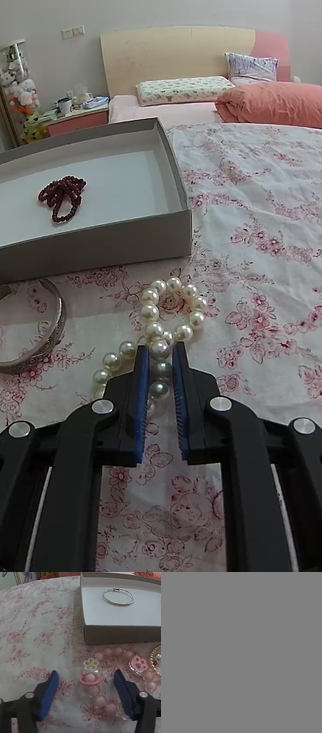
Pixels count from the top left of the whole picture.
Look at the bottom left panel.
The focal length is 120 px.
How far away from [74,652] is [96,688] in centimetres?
5.5

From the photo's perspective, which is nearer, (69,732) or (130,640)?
(69,732)

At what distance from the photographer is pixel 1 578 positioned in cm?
77.5

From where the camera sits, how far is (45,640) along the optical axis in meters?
0.159

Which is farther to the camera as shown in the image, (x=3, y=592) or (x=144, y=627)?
(x=3, y=592)

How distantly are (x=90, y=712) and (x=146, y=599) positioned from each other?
0.257 meters

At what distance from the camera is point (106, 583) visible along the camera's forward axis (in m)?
0.249

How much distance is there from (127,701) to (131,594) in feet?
0.786

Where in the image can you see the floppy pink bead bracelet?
[96, 690]

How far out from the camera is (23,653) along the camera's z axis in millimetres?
148

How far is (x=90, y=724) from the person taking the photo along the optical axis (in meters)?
0.096

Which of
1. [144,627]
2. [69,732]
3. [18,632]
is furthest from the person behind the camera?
[18,632]

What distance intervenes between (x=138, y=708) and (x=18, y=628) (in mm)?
204

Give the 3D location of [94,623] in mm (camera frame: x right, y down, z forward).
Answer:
(21, -44, 170)

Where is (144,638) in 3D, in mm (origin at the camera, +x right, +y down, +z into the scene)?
(86, -18, 139)

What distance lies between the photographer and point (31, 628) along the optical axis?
17.6cm

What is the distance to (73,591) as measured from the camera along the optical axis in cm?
24.1

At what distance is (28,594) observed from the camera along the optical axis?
0.256 metres
